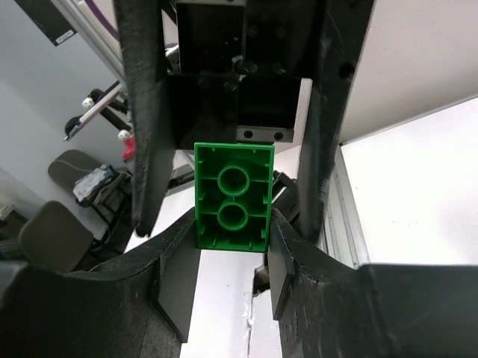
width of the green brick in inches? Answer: 1.2 inches
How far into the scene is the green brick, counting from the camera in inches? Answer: 4.8 inches
